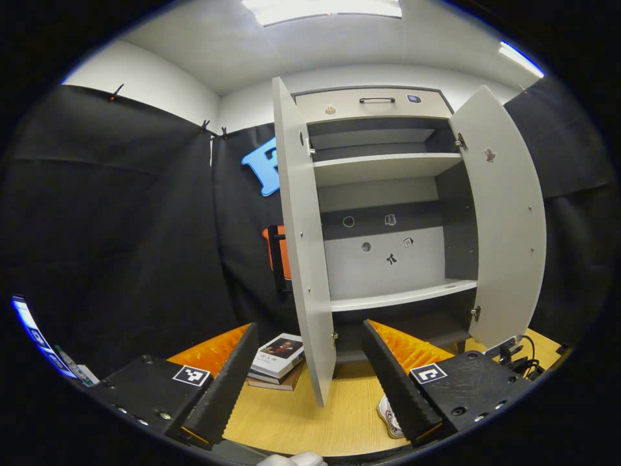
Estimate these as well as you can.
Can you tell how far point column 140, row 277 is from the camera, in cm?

approx. 62.0 cm

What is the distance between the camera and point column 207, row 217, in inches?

approx. 38.9 in

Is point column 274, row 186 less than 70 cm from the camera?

no

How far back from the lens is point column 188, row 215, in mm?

approx. 888 mm

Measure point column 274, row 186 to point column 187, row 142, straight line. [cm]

approx. 58.7 cm

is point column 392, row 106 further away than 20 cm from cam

yes

